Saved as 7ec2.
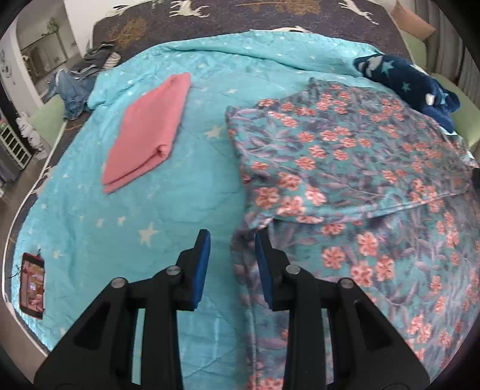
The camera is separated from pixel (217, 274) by 12.3 centimeters.
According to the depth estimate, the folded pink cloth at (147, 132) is 27.1 centimeters from the camera.
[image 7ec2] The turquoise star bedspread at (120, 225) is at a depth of 20.5 centimeters.
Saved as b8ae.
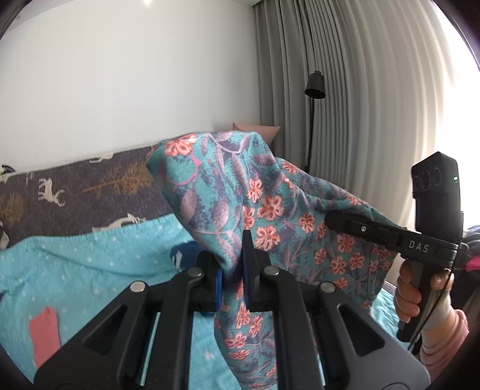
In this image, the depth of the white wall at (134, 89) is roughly 97.7 centimeters.
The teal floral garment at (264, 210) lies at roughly 14.6 centimeters from the camera.
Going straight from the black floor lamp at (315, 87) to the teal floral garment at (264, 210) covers 103.9 centimeters.
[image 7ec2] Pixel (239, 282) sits 11.1 centimeters from the camera.
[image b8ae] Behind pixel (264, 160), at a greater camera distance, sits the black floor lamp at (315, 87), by 71.9 centimeters.
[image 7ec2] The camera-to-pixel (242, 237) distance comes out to 12.2 centimeters.
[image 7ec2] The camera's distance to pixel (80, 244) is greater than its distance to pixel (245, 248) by 12.7 centimeters.
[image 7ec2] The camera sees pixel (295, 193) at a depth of 12.8 centimeters.
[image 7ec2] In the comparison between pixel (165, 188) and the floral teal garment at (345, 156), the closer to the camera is the floral teal garment at (345, 156).
